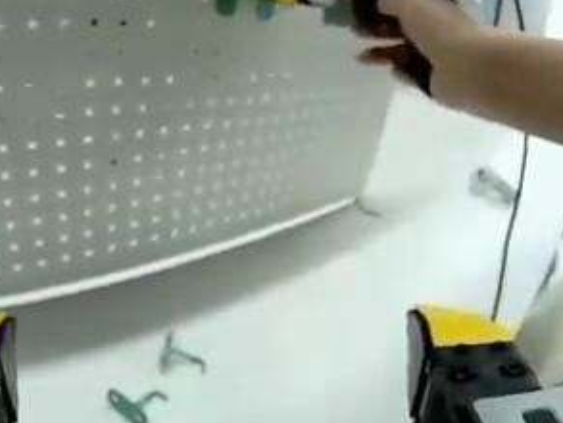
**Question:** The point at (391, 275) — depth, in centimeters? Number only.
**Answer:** 55.6

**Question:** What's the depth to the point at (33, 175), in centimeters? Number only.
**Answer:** 30.1

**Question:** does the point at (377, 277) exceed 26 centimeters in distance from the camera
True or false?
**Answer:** true

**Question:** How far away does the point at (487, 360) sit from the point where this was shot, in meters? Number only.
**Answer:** 0.086

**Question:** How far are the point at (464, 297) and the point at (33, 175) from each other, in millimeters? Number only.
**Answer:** 547

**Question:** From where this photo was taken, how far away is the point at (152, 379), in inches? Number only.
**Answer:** 13.3

